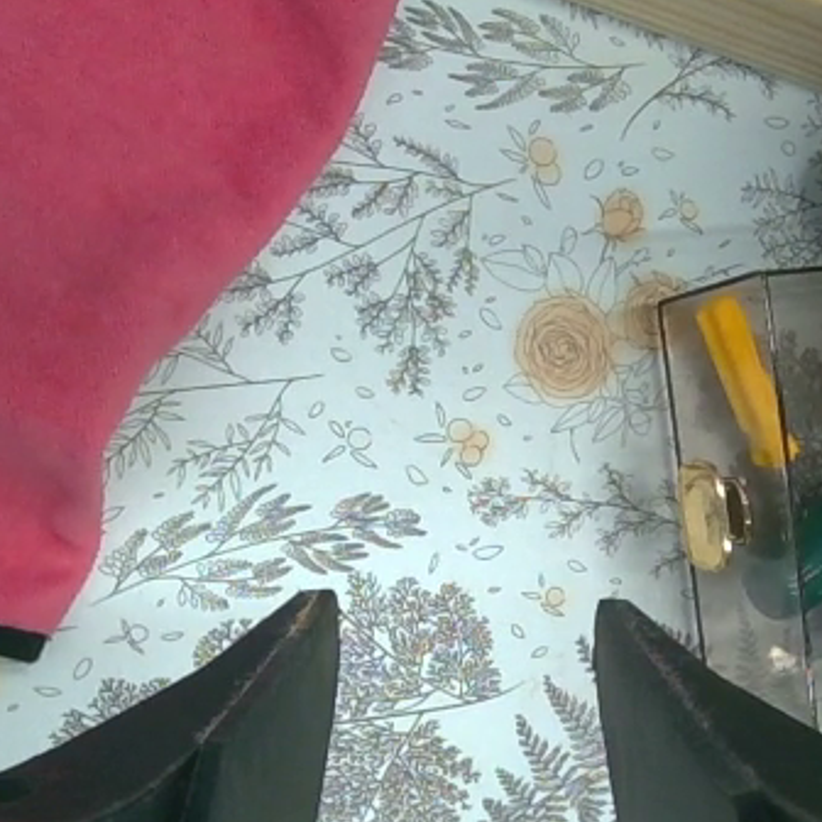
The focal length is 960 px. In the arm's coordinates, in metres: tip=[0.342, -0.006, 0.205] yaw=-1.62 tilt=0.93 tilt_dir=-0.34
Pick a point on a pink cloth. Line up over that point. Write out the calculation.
Pink cloth: at (42, 118)
Where the gripper would land: (271, 553)
Offset right in the image: about -0.072 m
Offset up in the image: about 0.134 m
Image right, in the arm's axes = (cos(yaw), sin(yaw)) = (cos(-1.62), sin(-1.62)) = (-0.049, -0.999)
Image up, in the arm's axes = (-sin(yaw), cos(yaw)) = (0.999, -0.049)
Move = offset right * image right + offset up * image up = -0.072 * (-0.049, -0.999) + 0.134 * (0.999, -0.049) = (0.137, 0.065) m
New position = tip + move = (0.342, -0.006) + (0.137, 0.065) = (0.479, 0.059) m
Distance to move = sqrt(0.137^2 + 0.065^2) = 0.152 m
Already lined up (within 0.02 m)? 0.152 >= 0.02, so no
